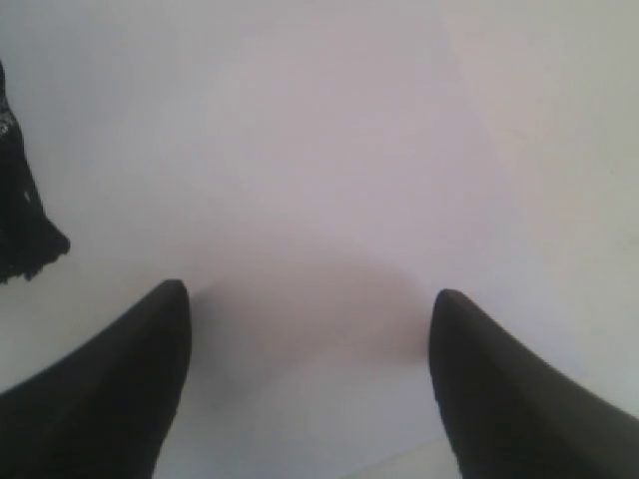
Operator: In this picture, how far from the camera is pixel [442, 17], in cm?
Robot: 14.2
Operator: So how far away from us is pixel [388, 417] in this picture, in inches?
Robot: 5.0
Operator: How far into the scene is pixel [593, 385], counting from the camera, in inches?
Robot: 5.1
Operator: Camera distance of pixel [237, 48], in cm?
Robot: 13.9
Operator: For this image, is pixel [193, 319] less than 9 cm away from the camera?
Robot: no
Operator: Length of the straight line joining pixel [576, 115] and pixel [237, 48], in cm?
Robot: 9.7
